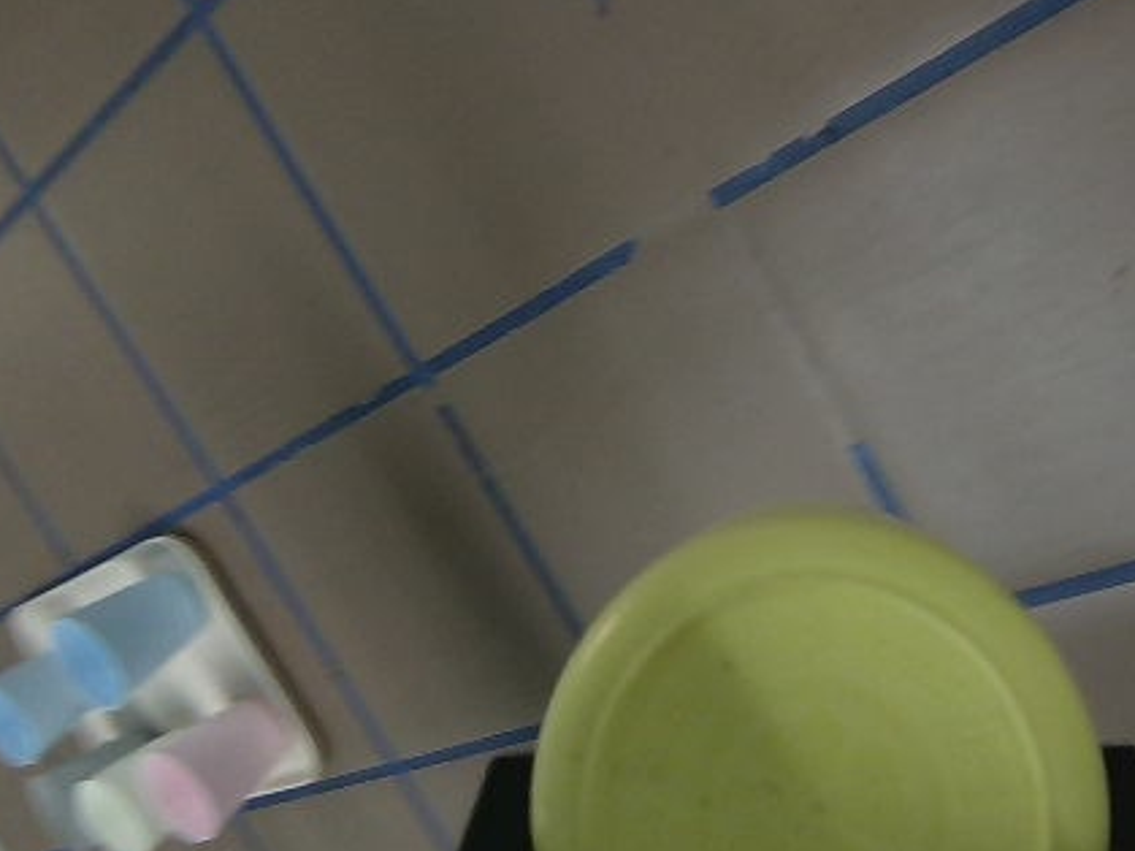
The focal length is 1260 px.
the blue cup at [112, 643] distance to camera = 88.5cm
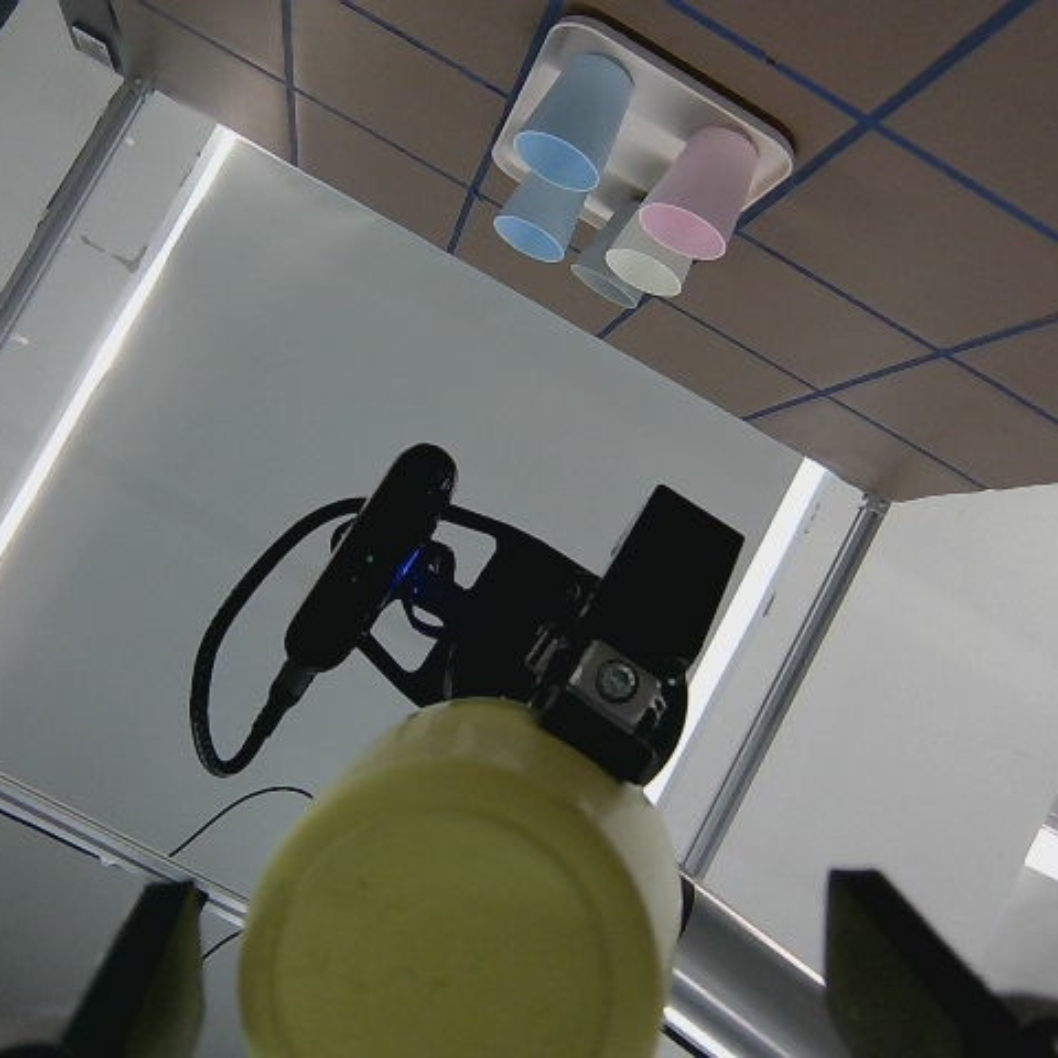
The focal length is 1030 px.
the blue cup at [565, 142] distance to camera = 79.3cm
